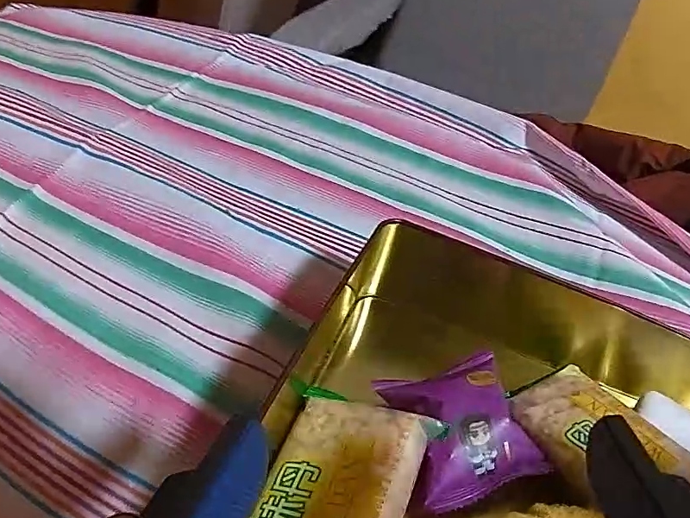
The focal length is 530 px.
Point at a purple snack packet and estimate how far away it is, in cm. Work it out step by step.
Pixel: (482, 450)
Endpoints: (440, 373), (488, 493)
Span in the image = sqrt((488 - 440)^2 + (493 - 373)^2) = 129 px
True span ≈ 5.2 cm
Distance from the camera = focal length * true span / span in the image = 530 * 5.2 / 129 = 21.4 cm
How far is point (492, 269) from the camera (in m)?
0.245
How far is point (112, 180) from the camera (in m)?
0.269
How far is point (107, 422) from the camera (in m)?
0.178
